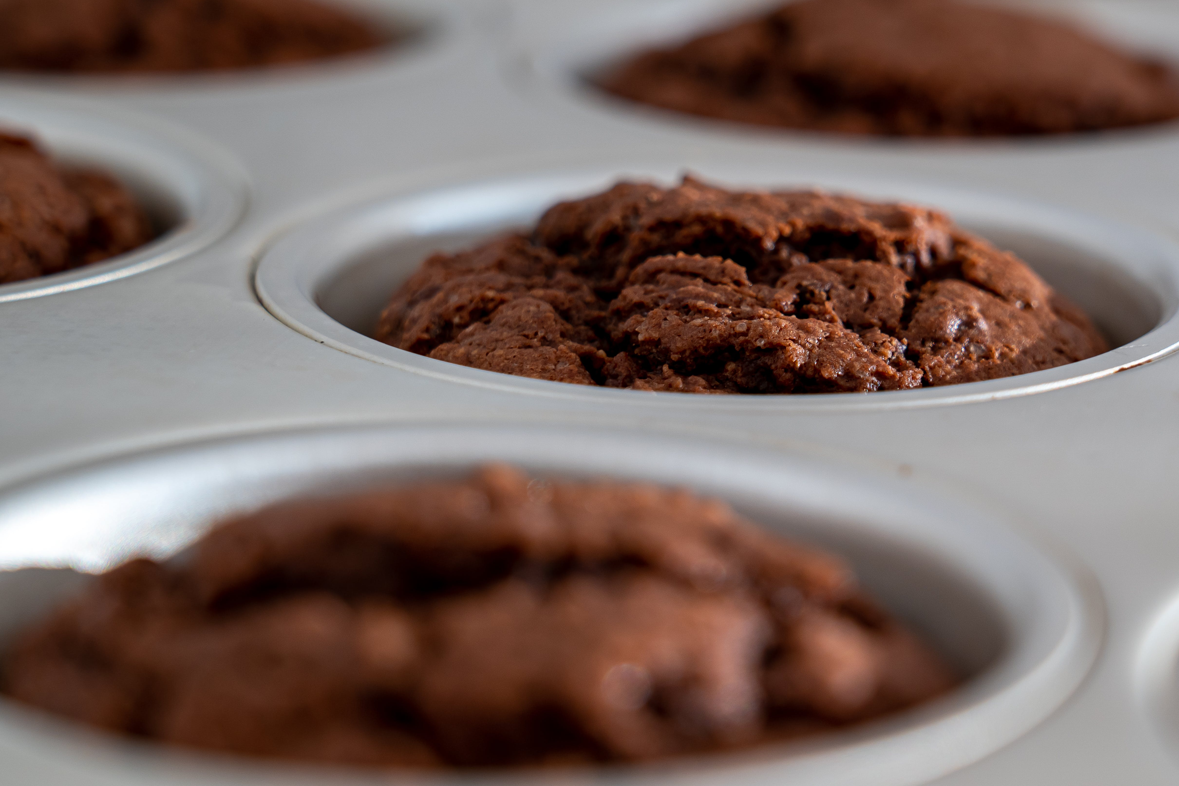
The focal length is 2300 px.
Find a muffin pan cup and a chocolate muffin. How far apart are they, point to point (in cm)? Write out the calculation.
Muffin pan cup: pixel (459, 217), depth ≈ 19.6 cm
Chocolate muffin: pixel (738, 300), depth ≈ 17.0 cm
Gap across the image ≈ 2.5 cm
Depth gap = 19.6 − 17.0 = 2.6 cm
Straight-line distance = √(gap across the image² + depth gap²) = √(2.5² + 2.6²) = 3.6 cm
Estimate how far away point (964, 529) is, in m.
0.142
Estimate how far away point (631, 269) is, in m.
0.176
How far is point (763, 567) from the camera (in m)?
0.137
